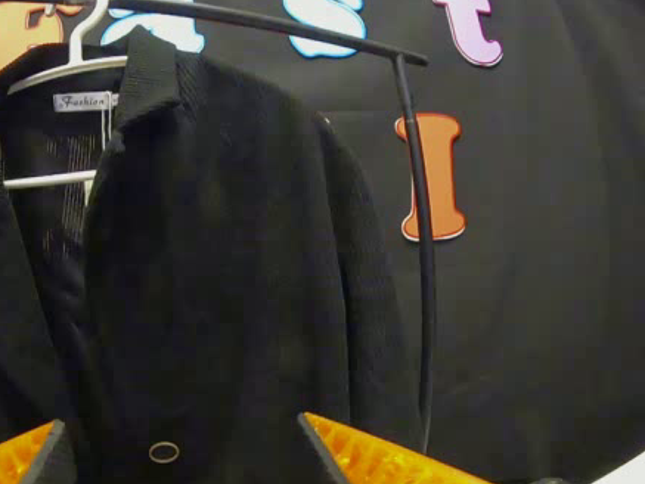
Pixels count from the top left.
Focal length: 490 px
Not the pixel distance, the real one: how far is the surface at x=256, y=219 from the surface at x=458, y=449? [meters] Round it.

Roughly 1.00 m.

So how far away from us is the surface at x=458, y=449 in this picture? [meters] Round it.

Roughly 1.02 m.

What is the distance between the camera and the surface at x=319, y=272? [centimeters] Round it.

Roughly 30 cm.

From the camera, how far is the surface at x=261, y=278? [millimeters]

Roughly 303 mm.

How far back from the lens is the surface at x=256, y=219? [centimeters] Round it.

Roughly 30 cm.

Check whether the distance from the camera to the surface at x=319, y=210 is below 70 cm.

Yes.

